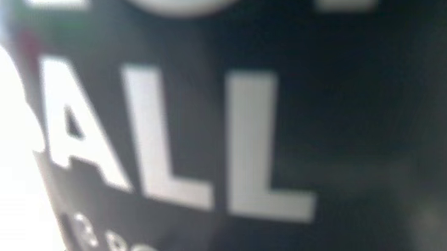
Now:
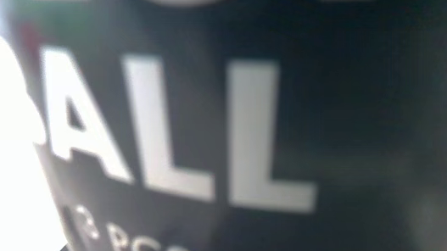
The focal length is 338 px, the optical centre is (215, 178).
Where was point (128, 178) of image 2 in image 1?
[127, 186]
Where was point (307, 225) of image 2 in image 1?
[308, 230]
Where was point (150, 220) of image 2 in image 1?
[149, 226]
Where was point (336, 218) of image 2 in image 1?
[337, 222]
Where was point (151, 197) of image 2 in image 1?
[150, 205]
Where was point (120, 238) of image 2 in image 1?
[118, 246]
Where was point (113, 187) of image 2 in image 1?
[112, 196]
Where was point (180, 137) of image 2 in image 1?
[179, 142]
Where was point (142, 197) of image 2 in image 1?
[140, 205]
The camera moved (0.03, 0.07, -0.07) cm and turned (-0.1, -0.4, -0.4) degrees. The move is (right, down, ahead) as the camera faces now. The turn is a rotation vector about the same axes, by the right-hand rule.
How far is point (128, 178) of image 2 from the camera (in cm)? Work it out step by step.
In image 1: (127, 186)
Lens distortion: small
With the camera's turn undone = (127, 186) rotated by (0.1, 0.4, 0.4) degrees = (129, 185)
Shift in y = 185 - 178 = 7 px, too small to triangulate
Depth: about 6.3 cm
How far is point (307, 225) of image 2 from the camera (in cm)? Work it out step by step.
In image 1: (308, 230)
Lens distortion: small
With the camera's turn undone = (308, 230) rotated by (0.1, 0.4, 0.4) degrees = (310, 230)
Shift in y = 230 - 225 = 5 px, too small to triangulate
Depth: about 5.7 cm
